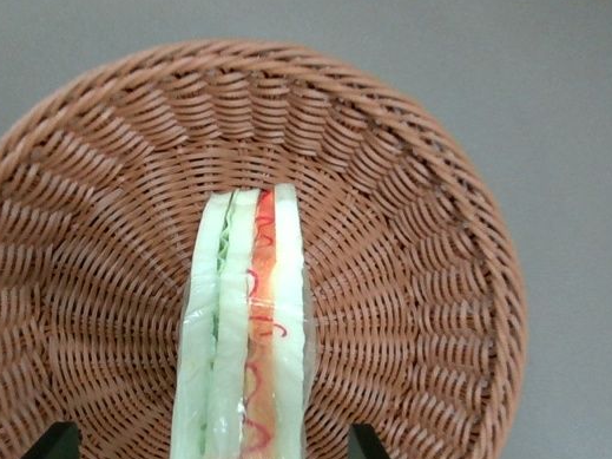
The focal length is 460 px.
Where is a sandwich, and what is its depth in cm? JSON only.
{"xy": [242, 366], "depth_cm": 16.3}
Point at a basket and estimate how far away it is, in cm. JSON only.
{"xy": [47, 289], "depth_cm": 26.3}
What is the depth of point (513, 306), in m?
0.224
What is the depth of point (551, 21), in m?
0.265
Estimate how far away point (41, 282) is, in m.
0.261
